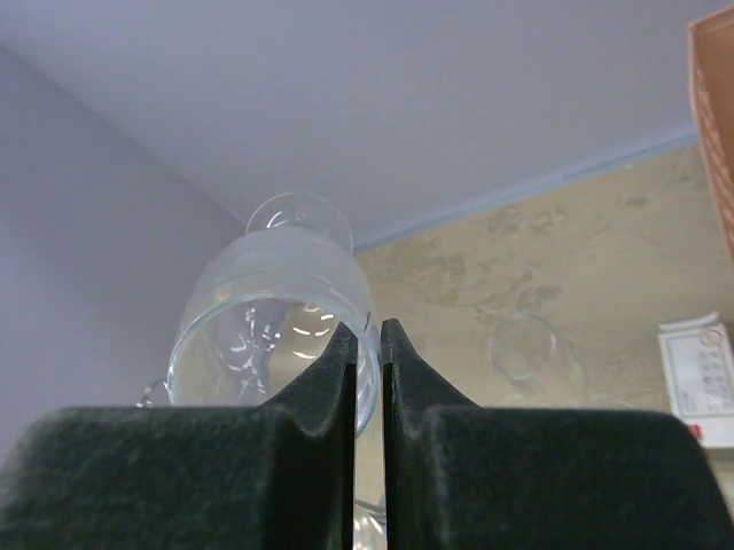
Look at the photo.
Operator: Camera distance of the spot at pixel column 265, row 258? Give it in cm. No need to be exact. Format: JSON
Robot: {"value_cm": 14}
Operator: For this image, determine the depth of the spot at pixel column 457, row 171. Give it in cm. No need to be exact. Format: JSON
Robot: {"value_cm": 75}
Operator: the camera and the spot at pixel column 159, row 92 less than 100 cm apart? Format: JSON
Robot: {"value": true}
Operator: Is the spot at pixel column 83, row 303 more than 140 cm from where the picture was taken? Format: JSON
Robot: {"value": false}
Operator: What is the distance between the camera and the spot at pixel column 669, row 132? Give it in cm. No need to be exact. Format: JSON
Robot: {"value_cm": 59}
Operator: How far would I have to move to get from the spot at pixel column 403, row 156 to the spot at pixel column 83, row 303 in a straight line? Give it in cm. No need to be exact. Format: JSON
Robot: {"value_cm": 59}
